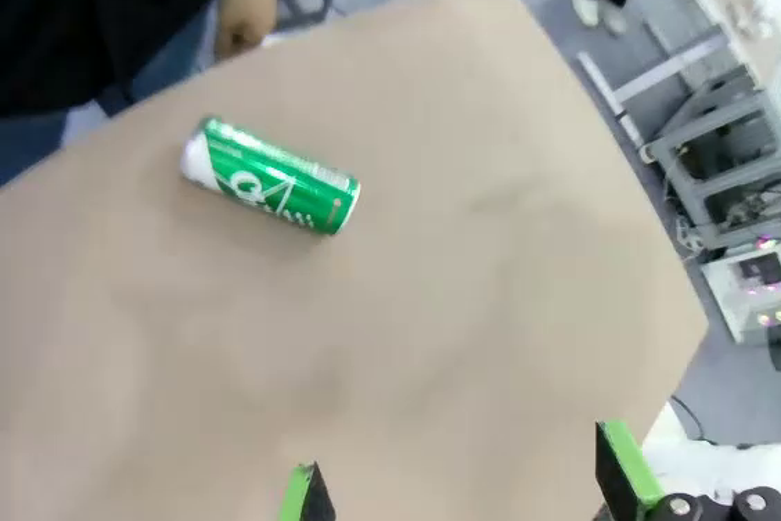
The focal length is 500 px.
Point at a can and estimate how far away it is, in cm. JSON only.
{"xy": [226, 160], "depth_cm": 32.5}
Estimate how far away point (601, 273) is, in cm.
59.5
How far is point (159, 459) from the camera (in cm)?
30.3
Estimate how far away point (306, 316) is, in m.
0.383
